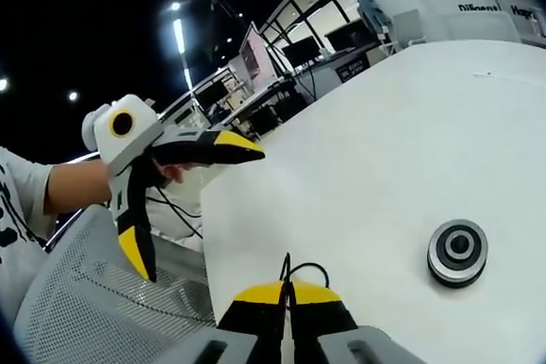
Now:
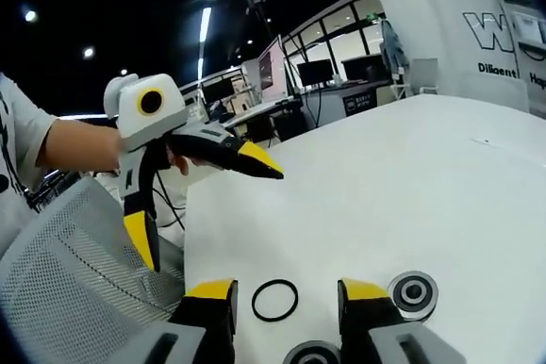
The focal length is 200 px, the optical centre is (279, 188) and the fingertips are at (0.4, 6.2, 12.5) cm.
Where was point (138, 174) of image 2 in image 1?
[126, 194]
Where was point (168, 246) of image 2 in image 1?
[194, 255]
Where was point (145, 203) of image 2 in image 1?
[137, 218]
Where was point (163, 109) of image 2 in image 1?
[136, 127]
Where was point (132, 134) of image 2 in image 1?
[114, 158]
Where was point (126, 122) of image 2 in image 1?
[106, 148]
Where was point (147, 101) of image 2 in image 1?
[118, 124]
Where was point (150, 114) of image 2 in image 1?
[125, 135]
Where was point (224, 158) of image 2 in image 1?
[206, 154]
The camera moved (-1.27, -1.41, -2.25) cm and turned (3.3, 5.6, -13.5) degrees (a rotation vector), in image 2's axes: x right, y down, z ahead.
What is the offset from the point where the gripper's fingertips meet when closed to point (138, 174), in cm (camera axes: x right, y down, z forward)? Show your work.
In image 1: (126, 194)
Lens distortion: too large to triangulate
Estimated depth ≈ 14.5 cm
Right of the camera ≈ -12.5 cm
Down from the camera ≈ -1.2 cm
From the fingertips = (right, down, depth) - fingertips = (-12.5, -1.2, 14.5) - (0.4, 6.2, 12.5) = (-12.9, -7.4, 2.0) cm
Between the fingers? no
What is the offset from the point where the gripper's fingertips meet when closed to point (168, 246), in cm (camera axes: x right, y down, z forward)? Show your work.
In image 1: (194, 255)
Lens distortion: too large to triangulate
Estimated depth ≈ 26.0 cm
Right of the camera ≈ -16.8 cm
Down from the camera ≈ 8.9 cm
From the fingertips = (right, down, depth) - fingertips = (-16.8, 8.9, 26.0) - (0.4, 6.2, 12.5) = (-17.2, 2.7, 13.5) cm
Between the fingers? no
